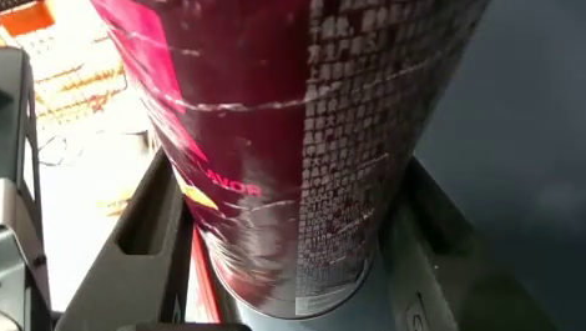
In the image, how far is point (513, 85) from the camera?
0.866 ft

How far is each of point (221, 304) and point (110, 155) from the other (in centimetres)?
118.9

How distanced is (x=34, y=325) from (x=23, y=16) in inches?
20.29

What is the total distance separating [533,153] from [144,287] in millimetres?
231

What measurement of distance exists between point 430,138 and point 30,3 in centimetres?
63.4

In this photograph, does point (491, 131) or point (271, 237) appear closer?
point (271, 237)

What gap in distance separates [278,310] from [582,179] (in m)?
0.190

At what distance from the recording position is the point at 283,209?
0.243ft

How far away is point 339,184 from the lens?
70 millimetres

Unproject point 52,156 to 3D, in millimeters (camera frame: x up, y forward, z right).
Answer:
(28, 1290, -803)

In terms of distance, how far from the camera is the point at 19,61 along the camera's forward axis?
1.431 ft

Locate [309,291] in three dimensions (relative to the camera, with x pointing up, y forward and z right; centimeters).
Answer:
(-3.4, 11.2, 0.4)

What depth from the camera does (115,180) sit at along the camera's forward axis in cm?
121.5

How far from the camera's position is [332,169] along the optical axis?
0.216ft

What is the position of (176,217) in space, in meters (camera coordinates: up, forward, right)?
(-0.012, 0.091, -0.027)

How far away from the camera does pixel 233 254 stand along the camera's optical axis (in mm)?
97

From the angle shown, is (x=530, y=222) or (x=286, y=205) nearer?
(x=286, y=205)

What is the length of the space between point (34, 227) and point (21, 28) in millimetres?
427

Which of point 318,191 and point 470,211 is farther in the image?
point 470,211

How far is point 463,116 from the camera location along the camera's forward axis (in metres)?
0.258

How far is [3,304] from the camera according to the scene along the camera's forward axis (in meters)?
0.318
